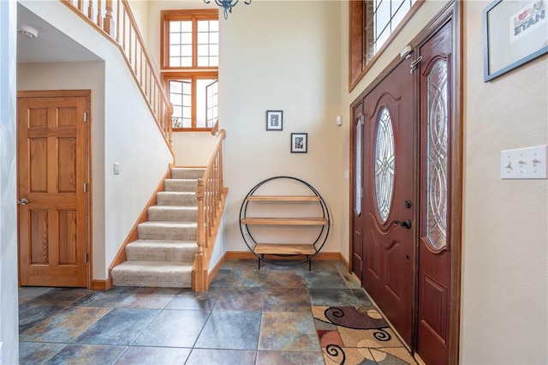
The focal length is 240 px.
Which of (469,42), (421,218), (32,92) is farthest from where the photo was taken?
(32,92)

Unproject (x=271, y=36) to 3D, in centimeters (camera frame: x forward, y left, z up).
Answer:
(353, 3, 213)

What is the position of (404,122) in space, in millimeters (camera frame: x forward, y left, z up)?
(1738, -937, 427)

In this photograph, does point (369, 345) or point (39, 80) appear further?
point (39, 80)

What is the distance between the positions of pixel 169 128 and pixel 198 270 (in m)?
2.83

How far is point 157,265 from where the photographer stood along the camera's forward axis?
2723mm

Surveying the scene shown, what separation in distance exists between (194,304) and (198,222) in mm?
774

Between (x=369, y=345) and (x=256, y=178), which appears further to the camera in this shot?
(x=256, y=178)

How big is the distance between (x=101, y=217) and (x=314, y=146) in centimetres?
276

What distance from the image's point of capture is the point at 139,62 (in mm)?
3662

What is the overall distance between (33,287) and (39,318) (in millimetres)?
809

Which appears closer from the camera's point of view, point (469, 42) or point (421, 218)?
point (469, 42)

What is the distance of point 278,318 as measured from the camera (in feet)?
6.61

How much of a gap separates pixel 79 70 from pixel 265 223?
105 inches

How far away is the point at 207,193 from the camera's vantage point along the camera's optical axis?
2.78 m

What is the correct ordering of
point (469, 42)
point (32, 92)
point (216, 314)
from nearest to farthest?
1. point (469, 42)
2. point (216, 314)
3. point (32, 92)

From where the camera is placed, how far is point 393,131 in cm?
191

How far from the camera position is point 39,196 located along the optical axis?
2.56 metres

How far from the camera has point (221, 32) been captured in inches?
138

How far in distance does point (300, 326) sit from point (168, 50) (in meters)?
5.93

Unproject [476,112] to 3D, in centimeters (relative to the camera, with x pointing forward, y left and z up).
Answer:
(110, -92, 32)

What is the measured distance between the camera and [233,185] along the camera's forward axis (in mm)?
3549

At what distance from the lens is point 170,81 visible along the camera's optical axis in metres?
5.45
